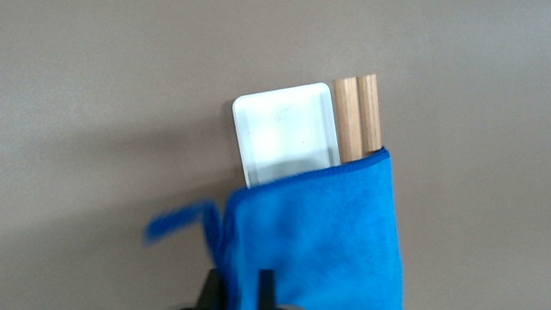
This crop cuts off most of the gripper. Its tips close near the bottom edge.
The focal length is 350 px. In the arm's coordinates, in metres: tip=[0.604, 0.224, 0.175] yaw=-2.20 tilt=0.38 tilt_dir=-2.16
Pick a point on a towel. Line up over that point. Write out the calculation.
Towel: at (320, 227)
Where the gripper would land: (241, 304)
Gap right in the image ≈ 0.044 m
Gap up in the image ≈ 0.032 m
Image right, in the arm's axes = (cos(yaw), sin(yaw)) = (cos(-2.20), sin(-2.20)) = (-0.589, -0.808)
Image up, in the arm's axes = (-sin(yaw), cos(yaw)) = (0.808, -0.589)
Move = gap right · image right + gap up · image up = 0.044 · (-0.589, -0.808) + 0.032 · (0.808, -0.589) = (0.000, -0.054) m
New position = tip + move = (0.604, 0.224) + (0.000, -0.054) = (0.604, 0.170) m
Length of the move = √(0.000² + (-0.054)²) = 0.054 m
Lined up before the move (within 0.02 m)? 0.054 ≥ 0.02, so no
